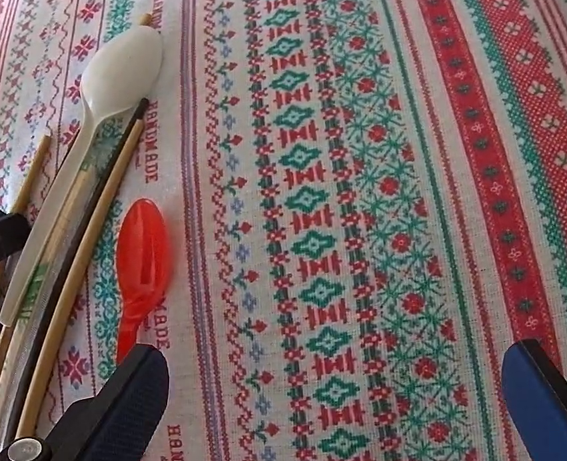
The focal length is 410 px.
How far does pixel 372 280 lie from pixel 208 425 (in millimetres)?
82

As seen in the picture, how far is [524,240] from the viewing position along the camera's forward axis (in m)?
0.154

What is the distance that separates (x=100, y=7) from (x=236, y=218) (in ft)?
0.552

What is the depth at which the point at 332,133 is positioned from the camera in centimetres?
19.1

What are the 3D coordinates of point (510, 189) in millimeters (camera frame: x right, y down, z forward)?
(79, -14, 159)

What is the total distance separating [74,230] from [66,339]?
1.96 inches

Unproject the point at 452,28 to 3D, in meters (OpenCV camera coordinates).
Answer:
(0.069, -0.083, 0.183)

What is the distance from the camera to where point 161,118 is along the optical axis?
0.220 meters

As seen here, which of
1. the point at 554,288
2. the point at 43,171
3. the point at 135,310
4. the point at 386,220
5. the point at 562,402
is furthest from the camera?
the point at 43,171

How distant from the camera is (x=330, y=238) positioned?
7.09 inches

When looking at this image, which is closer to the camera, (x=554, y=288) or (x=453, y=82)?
(x=554, y=288)

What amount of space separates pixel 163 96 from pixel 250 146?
0.186 ft

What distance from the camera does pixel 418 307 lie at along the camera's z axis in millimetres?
160

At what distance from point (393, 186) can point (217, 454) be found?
120 millimetres

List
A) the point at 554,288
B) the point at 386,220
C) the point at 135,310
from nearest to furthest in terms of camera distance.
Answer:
the point at 554,288 < the point at 386,220 < the point at 135,310

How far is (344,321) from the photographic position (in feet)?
0.555

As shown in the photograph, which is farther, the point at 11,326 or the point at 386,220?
the point at 11,326

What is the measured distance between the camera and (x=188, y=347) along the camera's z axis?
0.614ft

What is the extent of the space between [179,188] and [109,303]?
0.059 metres

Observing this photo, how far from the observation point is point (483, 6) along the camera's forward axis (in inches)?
7.06

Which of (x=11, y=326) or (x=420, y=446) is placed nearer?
(x=420, y=446)

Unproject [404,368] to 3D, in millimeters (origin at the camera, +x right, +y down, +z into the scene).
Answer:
(39, 46, 157)

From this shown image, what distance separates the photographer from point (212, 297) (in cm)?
18.9
